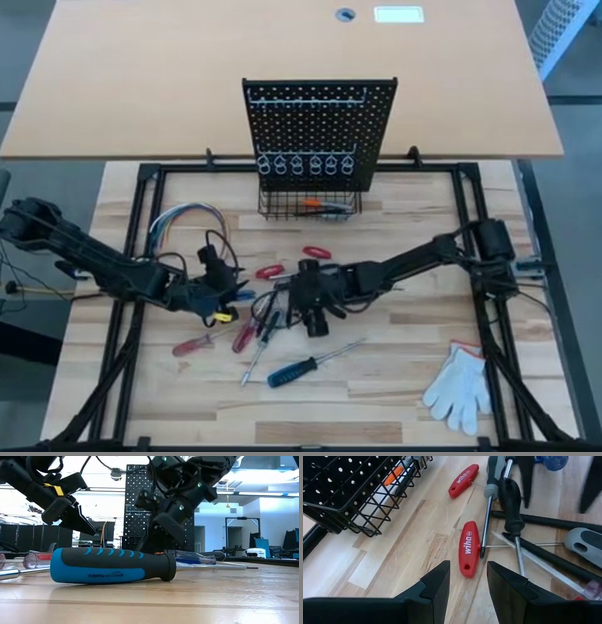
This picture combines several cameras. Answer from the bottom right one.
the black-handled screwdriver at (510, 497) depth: 7.9 inches
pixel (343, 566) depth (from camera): 10.4 inches
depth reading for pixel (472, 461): 12.3 inches
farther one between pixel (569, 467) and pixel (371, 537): Pixel (371, 537)
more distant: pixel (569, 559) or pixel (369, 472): Pixel (369, 472)
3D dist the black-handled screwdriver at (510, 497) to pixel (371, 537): 9.2 inches
